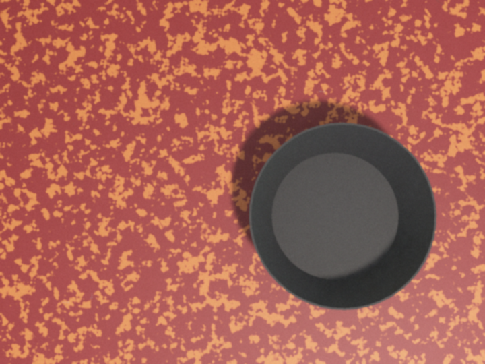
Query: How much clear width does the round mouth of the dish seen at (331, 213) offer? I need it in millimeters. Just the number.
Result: 135
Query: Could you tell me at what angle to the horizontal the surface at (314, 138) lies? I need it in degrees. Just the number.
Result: 72
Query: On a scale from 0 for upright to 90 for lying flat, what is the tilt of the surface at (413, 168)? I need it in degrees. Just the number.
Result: 17
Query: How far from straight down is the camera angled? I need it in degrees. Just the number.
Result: 3
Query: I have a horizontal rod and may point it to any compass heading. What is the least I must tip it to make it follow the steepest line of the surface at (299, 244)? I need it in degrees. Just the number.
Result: 0
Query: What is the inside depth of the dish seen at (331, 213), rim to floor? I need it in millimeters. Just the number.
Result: 50
